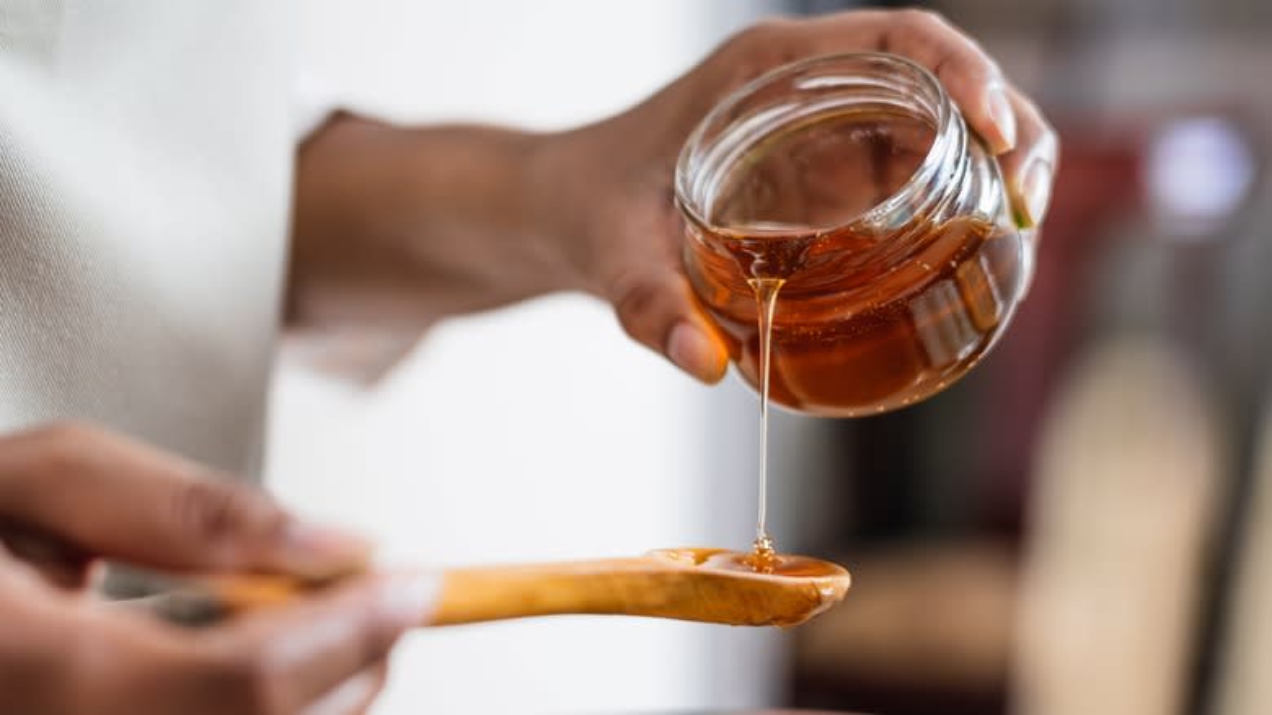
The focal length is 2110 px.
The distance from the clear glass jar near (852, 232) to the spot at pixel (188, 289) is 19 centimeters.
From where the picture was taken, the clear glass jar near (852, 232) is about 45 centimeters away.
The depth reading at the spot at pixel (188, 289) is 54 centimeters.
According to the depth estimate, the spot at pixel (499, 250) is 59 centimeters from the camera.
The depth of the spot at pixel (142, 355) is 52 centimeters.
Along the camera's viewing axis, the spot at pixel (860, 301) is 46 centimeters out.
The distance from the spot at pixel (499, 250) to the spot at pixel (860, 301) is 16 centimeters.
